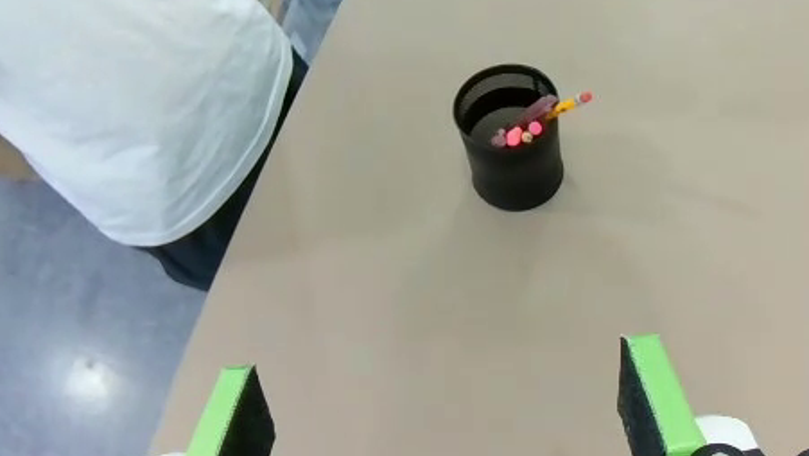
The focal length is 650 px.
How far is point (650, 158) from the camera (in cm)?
56.3
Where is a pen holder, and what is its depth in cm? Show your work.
Position in the image: (515, 178)
Opposite edges: (502, 65), (513, 208)
Apparent size = sqrt((513 - 502)**2 + (208 - 65)**2) = 143 px
Physical size ~ 12.1 cm
Distance = focal length * physical size / apparent size = 650 * 12.1 / 143 = 55.0 cm
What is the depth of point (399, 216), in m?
0.59
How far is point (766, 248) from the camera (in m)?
0.50
